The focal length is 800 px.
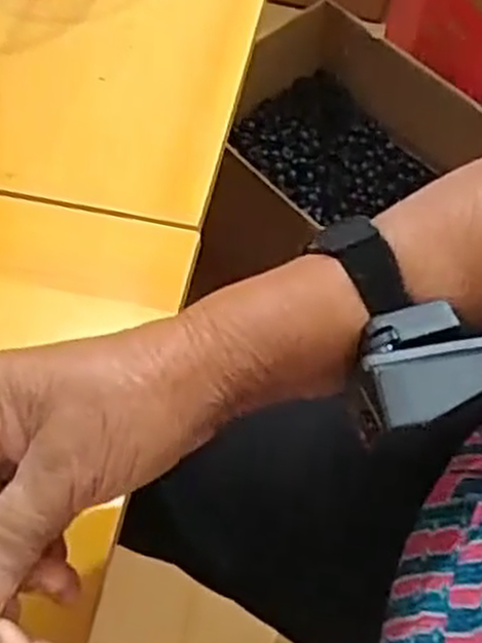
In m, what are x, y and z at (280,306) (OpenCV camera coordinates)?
(0.015, -0.006, 0.298)

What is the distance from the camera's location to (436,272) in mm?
302

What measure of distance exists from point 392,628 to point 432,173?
74.4cm

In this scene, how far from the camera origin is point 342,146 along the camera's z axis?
3.239 ft

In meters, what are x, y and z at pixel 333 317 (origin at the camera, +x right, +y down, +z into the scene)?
(0.034, -0.002, 0.297)

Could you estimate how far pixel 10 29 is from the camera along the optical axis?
1.780ft

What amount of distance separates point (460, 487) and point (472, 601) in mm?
71

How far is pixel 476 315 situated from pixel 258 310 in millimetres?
82

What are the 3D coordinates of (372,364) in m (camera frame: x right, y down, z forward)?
(0.045, 0.014, 0.276)

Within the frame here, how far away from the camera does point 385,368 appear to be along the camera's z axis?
27.6cm

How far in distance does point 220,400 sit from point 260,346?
0.95 inches

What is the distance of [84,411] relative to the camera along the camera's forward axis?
0.888ft

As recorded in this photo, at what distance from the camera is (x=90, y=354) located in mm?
286

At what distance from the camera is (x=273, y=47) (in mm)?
935

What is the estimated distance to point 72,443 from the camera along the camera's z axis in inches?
10.54

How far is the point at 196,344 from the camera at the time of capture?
287 millimetres

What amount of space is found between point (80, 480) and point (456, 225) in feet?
0.542

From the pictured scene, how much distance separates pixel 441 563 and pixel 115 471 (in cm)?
14.3
